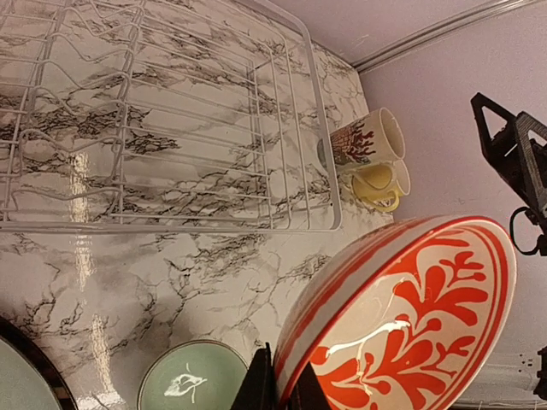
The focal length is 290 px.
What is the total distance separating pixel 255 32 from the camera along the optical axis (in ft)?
1.520

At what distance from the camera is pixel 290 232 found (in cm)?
42.5

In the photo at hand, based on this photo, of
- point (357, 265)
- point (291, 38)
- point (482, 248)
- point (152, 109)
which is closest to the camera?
point (357, 265)

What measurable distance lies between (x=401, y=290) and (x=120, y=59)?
36.7 cm

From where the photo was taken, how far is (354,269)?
7.3 centimetres

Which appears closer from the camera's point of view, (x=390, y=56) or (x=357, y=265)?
(x=357, y=265)

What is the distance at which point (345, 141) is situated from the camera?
1.524 feet

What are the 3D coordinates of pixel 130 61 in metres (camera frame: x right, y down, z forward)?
(-0.182, -0.182, 0.289)

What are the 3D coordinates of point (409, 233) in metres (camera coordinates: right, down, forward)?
(0.036, 0.006, 0.074)

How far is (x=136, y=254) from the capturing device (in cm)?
26.4

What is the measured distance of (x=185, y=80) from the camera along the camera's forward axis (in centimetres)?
34.2

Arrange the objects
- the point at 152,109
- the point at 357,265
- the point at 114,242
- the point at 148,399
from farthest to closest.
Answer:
the point at 152,109 → the point at 114,242 → the point at 148,399 → the point at 357,265

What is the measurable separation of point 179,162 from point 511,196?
0.677 m

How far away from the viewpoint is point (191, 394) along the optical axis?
0.245 metres

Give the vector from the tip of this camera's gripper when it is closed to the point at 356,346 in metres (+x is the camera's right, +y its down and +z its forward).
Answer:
(0.036, 0.012, 0.031)

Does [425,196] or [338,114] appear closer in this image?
[338,114]

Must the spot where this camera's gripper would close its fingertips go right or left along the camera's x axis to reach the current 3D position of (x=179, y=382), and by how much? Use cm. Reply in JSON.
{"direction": "left", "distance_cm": 9.7}

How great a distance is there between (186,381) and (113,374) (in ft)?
0.243

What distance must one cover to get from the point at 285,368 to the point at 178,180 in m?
0.282

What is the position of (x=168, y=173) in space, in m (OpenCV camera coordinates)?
(-0.124, -0.041, 0.307)

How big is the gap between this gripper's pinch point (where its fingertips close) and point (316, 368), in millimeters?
33

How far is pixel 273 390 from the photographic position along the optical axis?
0.230ft

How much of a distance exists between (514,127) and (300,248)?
1.081ft

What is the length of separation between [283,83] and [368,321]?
460 millimetres

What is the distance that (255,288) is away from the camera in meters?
0.360

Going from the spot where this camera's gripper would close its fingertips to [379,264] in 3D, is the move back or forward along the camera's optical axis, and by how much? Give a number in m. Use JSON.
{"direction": "back", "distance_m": 0.024}

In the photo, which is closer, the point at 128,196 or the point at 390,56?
the point at 128,196
